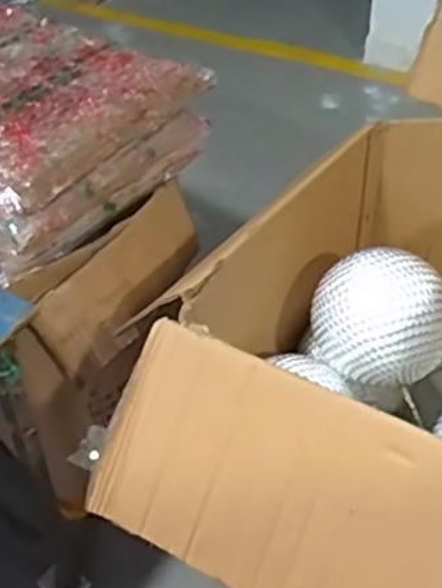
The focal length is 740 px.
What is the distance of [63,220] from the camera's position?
1.067 meters

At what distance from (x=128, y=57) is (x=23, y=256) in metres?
0.369

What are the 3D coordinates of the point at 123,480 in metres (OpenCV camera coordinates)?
(-0.121, 0.228, 0.920)

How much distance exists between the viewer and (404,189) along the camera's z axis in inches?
51.35

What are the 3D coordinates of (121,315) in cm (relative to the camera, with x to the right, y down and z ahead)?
(-16.2, 3.4, 120.0)

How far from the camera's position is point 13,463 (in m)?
1.549

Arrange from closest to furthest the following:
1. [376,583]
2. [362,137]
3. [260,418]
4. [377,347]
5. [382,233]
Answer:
[376,583]
[260,418]
[377,347]
[362,137]
[382,233]

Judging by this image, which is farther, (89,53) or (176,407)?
(89,53)

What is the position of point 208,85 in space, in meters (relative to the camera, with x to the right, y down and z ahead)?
(-0.021, -0.342, 1.197)

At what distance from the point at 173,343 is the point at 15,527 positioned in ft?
2.598

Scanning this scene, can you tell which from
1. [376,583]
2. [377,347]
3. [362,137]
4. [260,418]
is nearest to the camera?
[376,583]

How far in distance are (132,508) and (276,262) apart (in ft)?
1.373

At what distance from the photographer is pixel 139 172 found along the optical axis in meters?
1.151

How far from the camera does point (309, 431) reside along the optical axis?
84.7 centimetres

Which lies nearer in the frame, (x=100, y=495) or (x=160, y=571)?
(x=100, y=495)

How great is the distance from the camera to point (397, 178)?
1297 mm

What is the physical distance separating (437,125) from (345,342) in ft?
1.360

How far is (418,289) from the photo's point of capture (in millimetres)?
1032

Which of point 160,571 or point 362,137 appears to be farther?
point 160,571

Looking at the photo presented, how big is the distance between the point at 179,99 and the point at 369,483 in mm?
660

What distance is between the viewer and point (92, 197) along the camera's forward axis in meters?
1.098

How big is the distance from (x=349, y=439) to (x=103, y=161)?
0.523 m

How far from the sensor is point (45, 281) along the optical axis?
1.113 m
